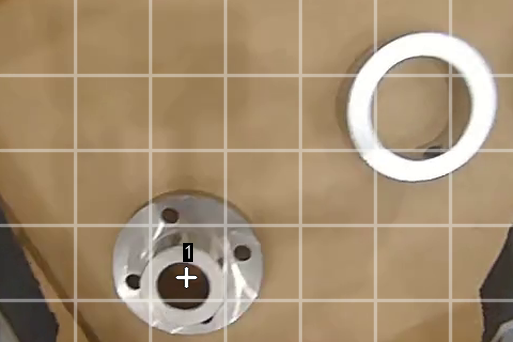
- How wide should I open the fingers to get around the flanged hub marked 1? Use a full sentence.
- The breadth of the flanged hub marked 1 is about 55 millimeters.
